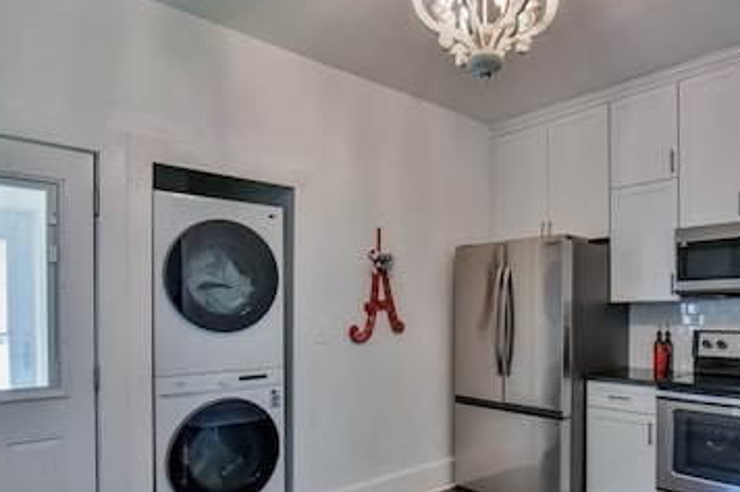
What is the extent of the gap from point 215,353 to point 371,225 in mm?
1302

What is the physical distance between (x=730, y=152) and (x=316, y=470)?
121 inches

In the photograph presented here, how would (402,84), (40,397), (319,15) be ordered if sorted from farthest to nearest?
(402,84)
(319,15)
(40,397)

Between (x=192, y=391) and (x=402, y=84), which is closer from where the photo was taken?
(x=192, y=391)

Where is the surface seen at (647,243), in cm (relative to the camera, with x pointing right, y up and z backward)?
(179, 1, -354)

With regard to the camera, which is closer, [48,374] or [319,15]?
[48,374]

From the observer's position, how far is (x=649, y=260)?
352cm

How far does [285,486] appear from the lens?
3.30 meters

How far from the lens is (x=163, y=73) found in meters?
3.12

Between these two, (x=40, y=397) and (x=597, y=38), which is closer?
(x=40, y=397)

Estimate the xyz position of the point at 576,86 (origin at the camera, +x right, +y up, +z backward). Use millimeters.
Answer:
(1385, 1040, -3832)

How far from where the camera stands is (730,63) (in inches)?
128

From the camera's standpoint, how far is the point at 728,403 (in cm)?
275

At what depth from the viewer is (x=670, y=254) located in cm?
342

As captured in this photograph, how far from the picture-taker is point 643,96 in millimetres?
3672

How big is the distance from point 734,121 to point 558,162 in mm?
1205

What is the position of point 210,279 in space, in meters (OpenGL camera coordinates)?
(-0.82, -0.20, -3.18)

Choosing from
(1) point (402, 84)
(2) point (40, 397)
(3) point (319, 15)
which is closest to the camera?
(2) point (40, 397)

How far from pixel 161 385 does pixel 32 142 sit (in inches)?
47.7

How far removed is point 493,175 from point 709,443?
2.59 m

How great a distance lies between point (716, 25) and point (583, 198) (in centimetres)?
132

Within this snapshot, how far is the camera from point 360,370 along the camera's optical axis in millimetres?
3677

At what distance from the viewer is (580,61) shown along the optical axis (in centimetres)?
346
